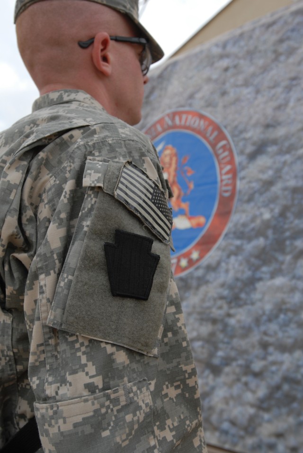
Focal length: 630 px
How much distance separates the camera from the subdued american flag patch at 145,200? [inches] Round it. Approximately 24 inches
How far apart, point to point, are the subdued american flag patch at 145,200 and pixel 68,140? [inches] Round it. Approximately 4 inches
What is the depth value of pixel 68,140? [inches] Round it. Approximately 25 inches
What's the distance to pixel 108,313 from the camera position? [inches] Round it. Approximately 23 inches
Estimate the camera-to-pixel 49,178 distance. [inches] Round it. Approximately 25 inches
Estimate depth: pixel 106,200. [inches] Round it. Approximately 24 inches
